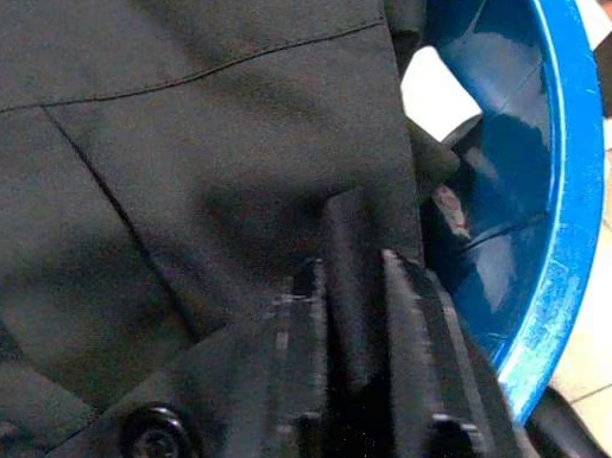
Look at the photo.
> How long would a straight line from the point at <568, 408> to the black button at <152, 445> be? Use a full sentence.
The estimated distance from the black button at <152, 445> to the point at <568, 408> is 25.2 inches.
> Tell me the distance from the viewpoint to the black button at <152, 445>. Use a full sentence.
By my estimate, the black button at <152, 445> is 3.9 inches from the camera.
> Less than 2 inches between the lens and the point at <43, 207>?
no
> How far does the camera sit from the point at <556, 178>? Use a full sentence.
The scene depth at the point at <556, 178> is 4.8 inches.
